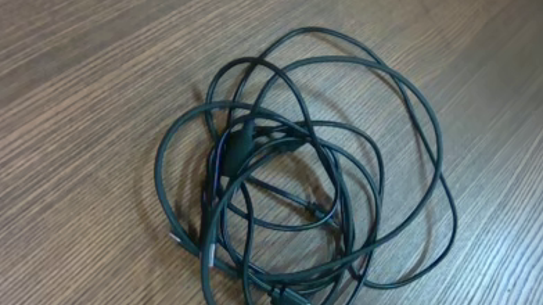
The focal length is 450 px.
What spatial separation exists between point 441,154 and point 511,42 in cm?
18.7

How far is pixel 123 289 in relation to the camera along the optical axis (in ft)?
0.78

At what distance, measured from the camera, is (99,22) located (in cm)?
27.3

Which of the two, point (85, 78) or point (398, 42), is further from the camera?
point (398, 42)

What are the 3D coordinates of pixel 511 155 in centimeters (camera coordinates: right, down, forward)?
(22.6, 0.3, 40.4)

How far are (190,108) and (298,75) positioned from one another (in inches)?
3.55

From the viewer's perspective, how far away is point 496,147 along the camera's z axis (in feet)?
1.30

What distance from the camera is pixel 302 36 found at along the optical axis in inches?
13.16

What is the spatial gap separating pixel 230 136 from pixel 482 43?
0.29 meters

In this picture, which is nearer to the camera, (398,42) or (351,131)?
(351,131)

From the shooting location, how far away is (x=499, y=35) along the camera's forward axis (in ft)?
1.46

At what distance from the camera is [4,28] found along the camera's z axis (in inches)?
9.91

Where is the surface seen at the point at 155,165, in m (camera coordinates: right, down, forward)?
(-0.063, 0.008, 0.252)

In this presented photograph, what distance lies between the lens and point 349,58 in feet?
1.14

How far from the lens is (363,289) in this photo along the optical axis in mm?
300

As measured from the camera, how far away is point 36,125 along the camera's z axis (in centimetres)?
24.4

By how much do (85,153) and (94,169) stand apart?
10mm

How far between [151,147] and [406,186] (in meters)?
0.19

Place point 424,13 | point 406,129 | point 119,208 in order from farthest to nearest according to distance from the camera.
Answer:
point 424,13, point 406,129, point 119,208

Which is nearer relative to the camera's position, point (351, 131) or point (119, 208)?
point (119, 208)

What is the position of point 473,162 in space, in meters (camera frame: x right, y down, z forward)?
(0.176, 0.009, 0.379)

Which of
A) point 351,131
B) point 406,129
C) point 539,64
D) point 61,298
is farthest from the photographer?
point 539,64

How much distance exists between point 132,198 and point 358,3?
237 millimetres
